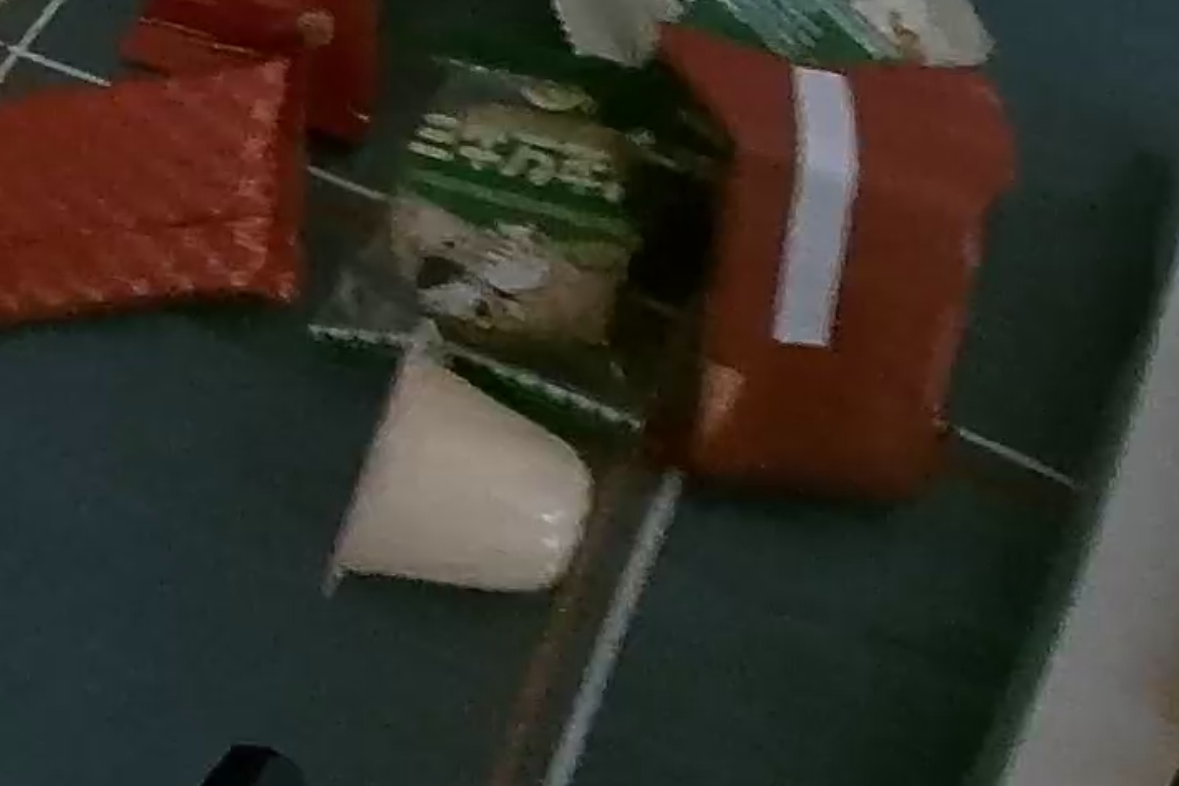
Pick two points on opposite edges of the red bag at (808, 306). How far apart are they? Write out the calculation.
Physical span ~ 6.9 cm
Edges: (783, 487), (842, 70)
Span in the image = sqrt((842 - 783)**2 + (487 - 70)**2) = 421 px
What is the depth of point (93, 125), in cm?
18.1
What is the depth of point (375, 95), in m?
0.195
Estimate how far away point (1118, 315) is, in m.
0.204
